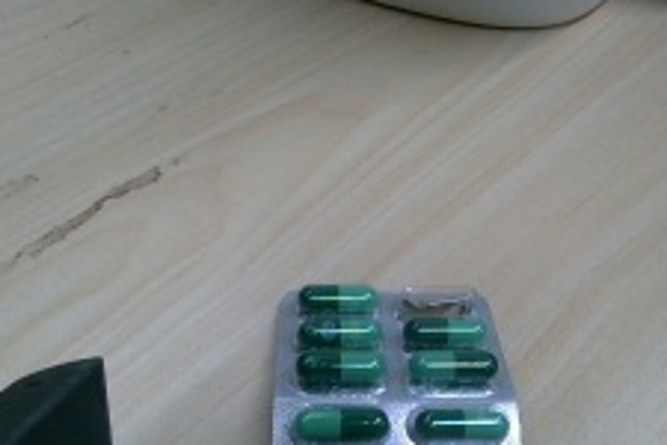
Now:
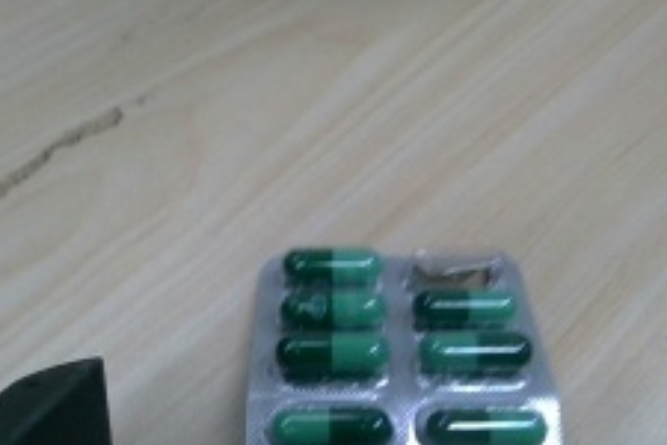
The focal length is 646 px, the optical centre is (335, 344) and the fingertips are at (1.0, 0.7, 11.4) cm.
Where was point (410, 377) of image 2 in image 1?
[402, 386]
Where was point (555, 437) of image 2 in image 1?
[516, 433]
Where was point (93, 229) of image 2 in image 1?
[139, 267]
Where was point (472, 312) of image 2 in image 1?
[450, 336]
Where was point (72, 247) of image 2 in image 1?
[122, 281]
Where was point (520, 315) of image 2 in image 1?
[488, 339]
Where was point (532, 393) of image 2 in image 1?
[497, 399]
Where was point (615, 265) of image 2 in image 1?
[565, 301]
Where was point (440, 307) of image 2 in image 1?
[424, 331]
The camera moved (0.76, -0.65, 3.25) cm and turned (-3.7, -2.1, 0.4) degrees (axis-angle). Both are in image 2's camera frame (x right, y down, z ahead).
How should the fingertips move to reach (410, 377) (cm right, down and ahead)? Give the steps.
Same point in image 1: (402, 386)
Lens distortion: small
With the camera's turn undone = (402, 386) rotated by (3.7, 2.1, -0.4) degrees = (426, 344)
Disparity in y = 344 - 377 = -33 px
Pixels from centre = 344 - 344 = 0 px
Depth = (focal length * move down - pixels from centre * move ahead) / disparity = (646 * (-0.65) - 0 * 3.25) / (-33) = (-419.9 - 0) / (-33) = -419.9 / (-33) = 12.7 cm
Right of the camera = (x - centre x) * depth / focal length = (410 - 335) * 12.7 / 646 = 1.5 cm
Down from the camera = (y - centre y) * depth / focal length = (377 - 344) * 12.7 / 646 = 0.6 cm
From the fingertips = (right, down, depth) - fingertips = (1.5, 0.6, 12.7) - (1.0, 0.7, 11.4) = (0.5, -0.1, 1.3) cm
Between the fingers? maybe
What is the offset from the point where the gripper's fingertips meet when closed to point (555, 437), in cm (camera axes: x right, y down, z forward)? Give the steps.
Same point in image 1: (516, 433)
Lens distortion: small
With the camera's turn undone = (516, 433) rotated by (3.7, 2.1, -0.4) degrees = (541, 390)
Disparity in y = 390 - 437 = -47 px
Pixels from centre = 390 - 344 = 46 px
Depth = (focal length * move down - pixels from centre * move ahead) / disparity = (646 * (-0.65) - 46 * 3.25) / (-47) = (-419.9 - 149.5) / (-47) = -569.4 / (-47) = 12.1 cm
Right of the camera = (x - centre x) * depth / focal length = (555 - 335) * 12.1 / 646 = 4.1 cm
Down from the camera = (y - centre y) * depth / focal length = (437 - 344) * 12.1 / 646 = 1.7 cm
From the fingertips = (right, down, depth) - fingertips = (4.1, 1.7, 12.1) - (1.0, 0.7, 11.4) = (3.1, 1.0, 0.7) cm
Between the fingers? maybe
